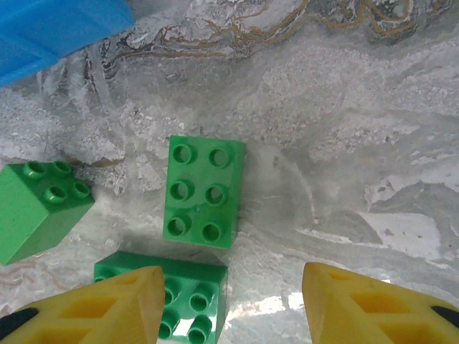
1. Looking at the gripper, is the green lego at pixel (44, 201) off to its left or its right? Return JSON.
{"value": "left"}
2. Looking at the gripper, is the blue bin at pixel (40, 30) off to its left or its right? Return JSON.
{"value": "left"}
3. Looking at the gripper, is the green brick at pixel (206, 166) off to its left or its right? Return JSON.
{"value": "left"}
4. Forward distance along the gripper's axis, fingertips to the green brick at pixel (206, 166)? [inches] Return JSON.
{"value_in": 1.7}
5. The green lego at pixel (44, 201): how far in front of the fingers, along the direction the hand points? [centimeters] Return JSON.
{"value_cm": 4.0}
